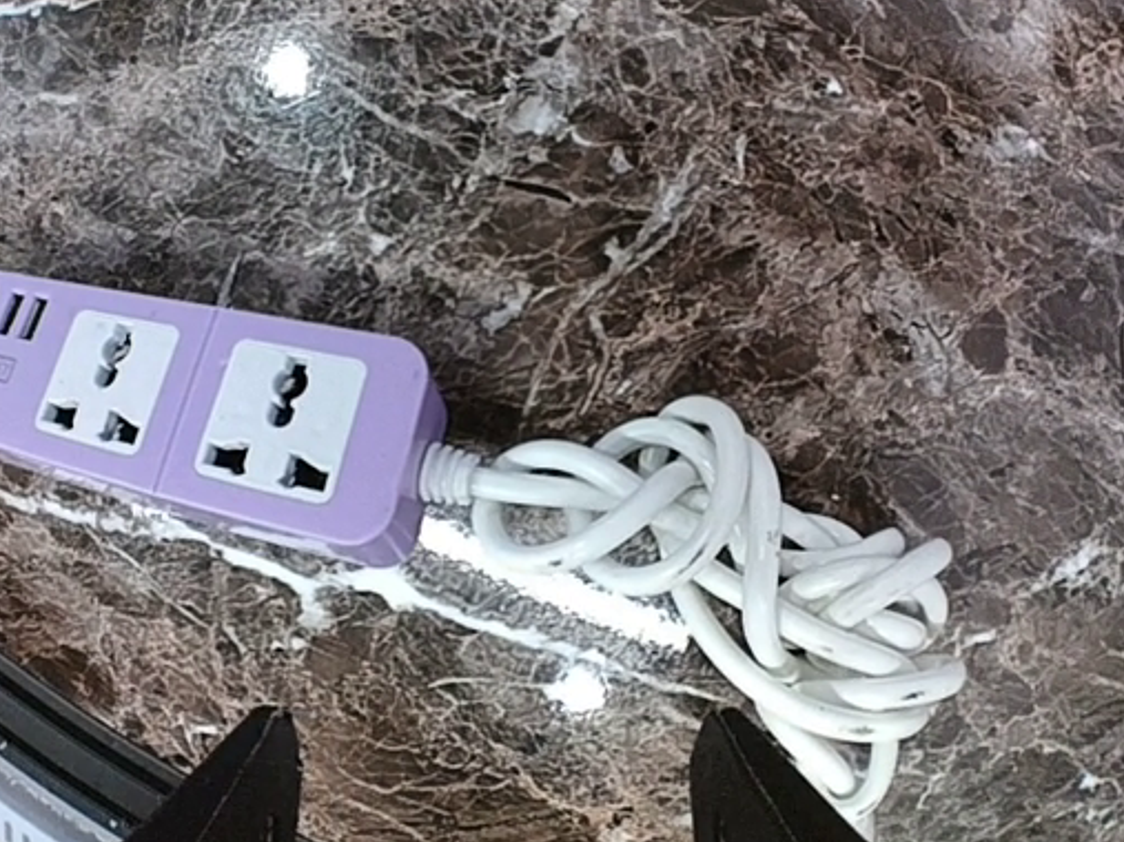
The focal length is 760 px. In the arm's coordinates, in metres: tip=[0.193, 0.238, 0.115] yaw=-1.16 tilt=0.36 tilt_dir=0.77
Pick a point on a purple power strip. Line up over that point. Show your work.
Purple power strip: pixel (278, 428)
Spot straight below the gripper: (542, 559)
Gap right in the picture: about -0.059 m
Gap up in the picture: about 0.029 m
Picture right, in the arm's axes = (cos(yaw), sin(yaw)) = (cos(-1.16), sin(-1.16)) = (0.399, -0.917)
Picture up, in the arm's axes = (-sin(yaw), cos(yaw)) = (0.917, 0.399)
Move = gap right * picture right + gap up * picture up = -0.059 * (0.399, -0.917) + 0.029 * (0.917, 0.399) = (0.003, 0.066) m
Goal = tip + move = (0.193, 0.238) + (0.003, 0.066) = (0.196, 0.304) m
Distance to move = sqrt(0.003^2 + 0.066^2) = 0.066 m
Lined up before the move (within 0.02 m)? 0.066 >= 0.02, so no
